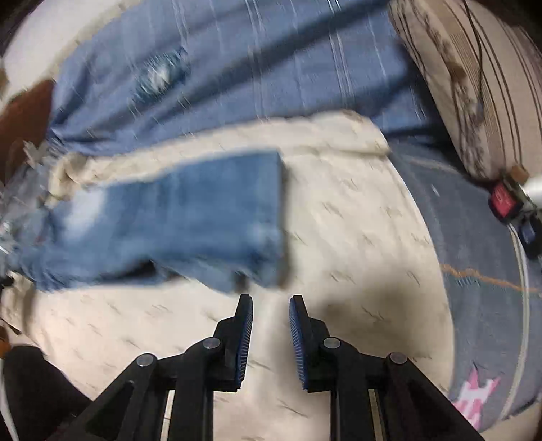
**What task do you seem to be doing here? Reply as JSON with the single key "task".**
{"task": "handling or folding a piece of blue denim clothing"}

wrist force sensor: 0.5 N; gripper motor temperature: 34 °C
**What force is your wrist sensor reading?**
0.5 N

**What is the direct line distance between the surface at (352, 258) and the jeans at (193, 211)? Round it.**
16 centimeters.

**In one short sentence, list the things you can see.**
I can see blue denim fabric, a pale cloth with a small print, a striped cushion-like item, a dark cable and black gripper fingers.

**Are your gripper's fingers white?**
No, they're black.

